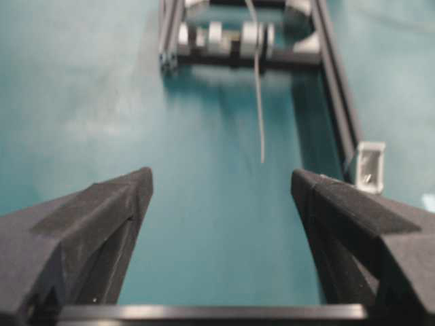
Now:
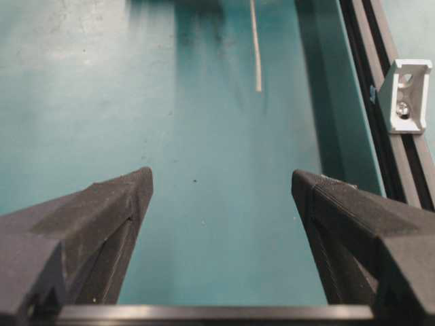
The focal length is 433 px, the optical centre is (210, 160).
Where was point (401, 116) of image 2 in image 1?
[364, 183]
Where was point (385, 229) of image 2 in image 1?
on the gripper
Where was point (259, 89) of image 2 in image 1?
[262, 161]
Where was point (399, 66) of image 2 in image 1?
[362, 147]
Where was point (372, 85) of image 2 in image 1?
[346, 159]
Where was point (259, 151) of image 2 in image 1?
[263, 205]
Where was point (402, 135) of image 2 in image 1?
hidden
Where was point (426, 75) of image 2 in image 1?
[380, 154]
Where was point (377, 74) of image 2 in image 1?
[349, 150]
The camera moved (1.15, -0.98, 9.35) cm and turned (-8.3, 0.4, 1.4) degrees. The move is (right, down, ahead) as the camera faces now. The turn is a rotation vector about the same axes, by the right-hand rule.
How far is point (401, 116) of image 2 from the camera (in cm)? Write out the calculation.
In image 1: (364, 183)
Lens distortion: small
Without the rotation = (364, 183) rotated by (8.3, -0.4, -1.4) degrees = (361, 116)
Disparity in x = 361 - 401 = -40 px
Pixels from centre = 361 - 210 = 151 px
Depth = (focal length × move right - pixels from centre × move ahead) / disparity = (433 × 1.15 - 151 × 9.35) / (-40) = (497.95 - 1411.85) / (-40) = -913.9 / (-40) = 22.8 cm
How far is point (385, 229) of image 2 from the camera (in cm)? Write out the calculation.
In image 1: it moves with the camera, so can't triangulate
Estimated depth ≈ 9.5 cm
